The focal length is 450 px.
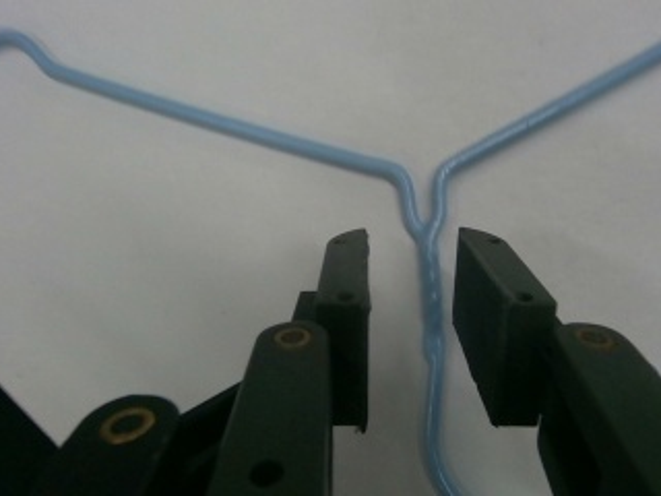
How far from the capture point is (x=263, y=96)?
0.495ft

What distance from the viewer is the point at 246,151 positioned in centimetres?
14.9

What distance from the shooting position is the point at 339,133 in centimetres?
14.3

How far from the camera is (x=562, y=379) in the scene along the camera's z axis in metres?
0.061

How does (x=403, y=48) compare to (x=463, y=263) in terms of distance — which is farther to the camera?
(x=403, y=48)

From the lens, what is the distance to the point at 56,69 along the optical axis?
0.169 m

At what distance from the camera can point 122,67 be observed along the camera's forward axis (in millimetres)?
164

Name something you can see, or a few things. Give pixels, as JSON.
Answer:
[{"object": "thin blue wire hanger", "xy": [430, 300]}]

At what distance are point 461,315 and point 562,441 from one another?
0.031 m

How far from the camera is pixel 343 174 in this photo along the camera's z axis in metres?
0.141

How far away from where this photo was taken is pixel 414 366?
0.127 m

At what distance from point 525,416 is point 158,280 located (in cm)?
11.7

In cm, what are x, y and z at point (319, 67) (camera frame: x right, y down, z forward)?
(-0.3, -5.9, 14.8)

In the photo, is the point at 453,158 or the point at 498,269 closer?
the point at 498,269

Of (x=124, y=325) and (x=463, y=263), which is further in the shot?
(x=124, y=325)

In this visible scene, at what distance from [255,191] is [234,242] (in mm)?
18

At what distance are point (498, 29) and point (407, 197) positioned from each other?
0.202 feet

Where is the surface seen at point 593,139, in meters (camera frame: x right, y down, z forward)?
(0.078, -0.032, 0.126)
